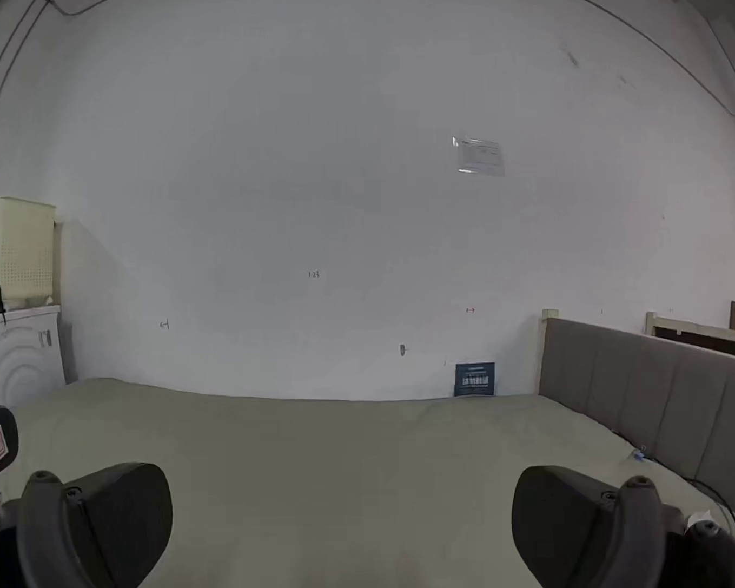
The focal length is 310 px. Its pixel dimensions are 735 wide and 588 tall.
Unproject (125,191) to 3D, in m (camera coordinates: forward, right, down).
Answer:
(1.050, -1.074, -0.489)

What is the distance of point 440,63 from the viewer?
3.743 feet

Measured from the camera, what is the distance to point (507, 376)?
1188 millimetres

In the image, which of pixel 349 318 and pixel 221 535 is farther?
pixel 349 318

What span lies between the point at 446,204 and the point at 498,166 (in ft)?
1.033

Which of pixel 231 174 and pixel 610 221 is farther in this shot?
pixel 610 221

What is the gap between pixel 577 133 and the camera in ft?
3.938

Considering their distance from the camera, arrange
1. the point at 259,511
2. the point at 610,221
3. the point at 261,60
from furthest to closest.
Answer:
1. the point at 610,221
2. the point at 261,60
3. the point at 259,511

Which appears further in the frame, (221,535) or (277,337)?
(277,337)

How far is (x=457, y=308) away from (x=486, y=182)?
537 millimetres

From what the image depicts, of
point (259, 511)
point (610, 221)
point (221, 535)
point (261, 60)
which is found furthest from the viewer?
point (610, 221)

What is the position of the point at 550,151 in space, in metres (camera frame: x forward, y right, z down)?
(1.189, 0.859, -0.676)

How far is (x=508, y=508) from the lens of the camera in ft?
1.495

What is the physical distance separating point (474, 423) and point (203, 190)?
51.39 inches

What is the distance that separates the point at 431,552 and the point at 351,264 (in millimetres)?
941

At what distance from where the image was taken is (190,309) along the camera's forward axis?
1.087m

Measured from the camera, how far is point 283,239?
1.112 meters

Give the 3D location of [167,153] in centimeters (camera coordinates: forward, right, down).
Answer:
(106.1, -84.7, -62.7)

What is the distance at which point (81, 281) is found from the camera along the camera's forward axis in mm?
1038

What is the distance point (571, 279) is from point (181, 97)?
194.6 cm

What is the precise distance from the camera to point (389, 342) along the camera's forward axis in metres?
1.149

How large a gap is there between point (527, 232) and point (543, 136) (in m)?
0.506

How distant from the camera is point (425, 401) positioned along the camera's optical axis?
1082mm
